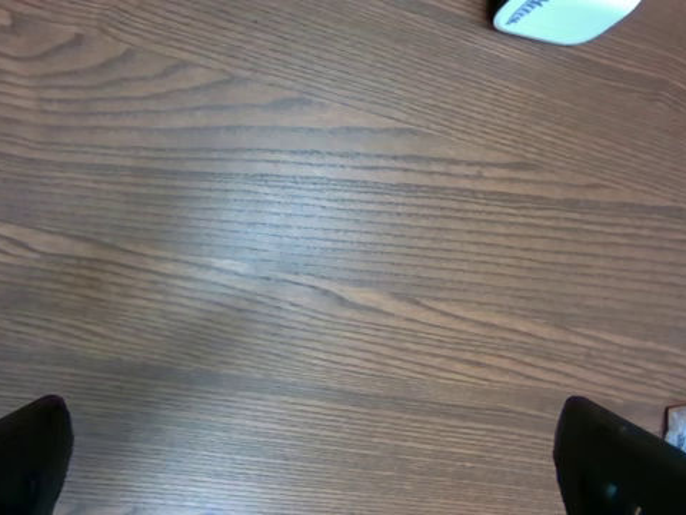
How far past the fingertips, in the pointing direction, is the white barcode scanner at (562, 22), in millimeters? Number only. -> 299
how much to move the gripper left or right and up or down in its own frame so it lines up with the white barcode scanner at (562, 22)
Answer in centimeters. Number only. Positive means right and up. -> 18.4, 7.9
